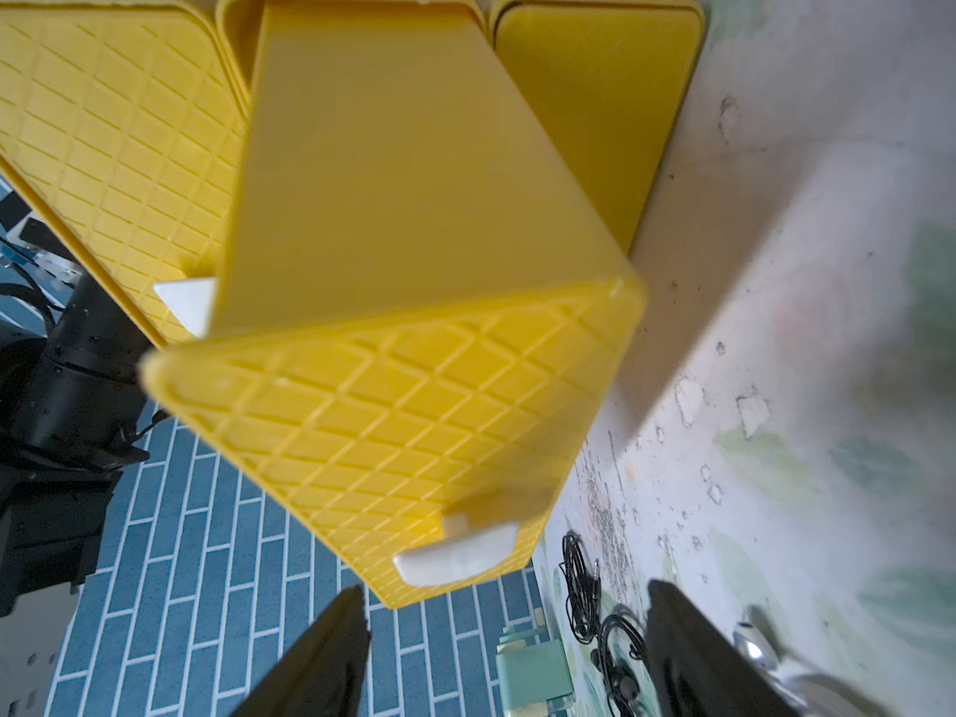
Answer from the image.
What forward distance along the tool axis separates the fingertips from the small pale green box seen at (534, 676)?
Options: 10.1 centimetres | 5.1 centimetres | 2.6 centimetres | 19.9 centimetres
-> 19.9 centimetres
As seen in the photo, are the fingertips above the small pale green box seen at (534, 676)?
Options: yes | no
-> yes
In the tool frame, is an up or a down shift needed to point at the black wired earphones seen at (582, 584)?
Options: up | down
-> down
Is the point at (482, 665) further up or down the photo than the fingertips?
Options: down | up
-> down
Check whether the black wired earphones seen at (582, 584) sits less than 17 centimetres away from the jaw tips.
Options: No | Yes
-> No
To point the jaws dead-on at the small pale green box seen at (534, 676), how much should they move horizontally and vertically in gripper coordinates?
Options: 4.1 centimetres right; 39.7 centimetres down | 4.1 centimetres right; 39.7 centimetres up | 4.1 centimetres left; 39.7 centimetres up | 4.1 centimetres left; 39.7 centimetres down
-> 4.1 centimetres right; 39.7 centimetres down
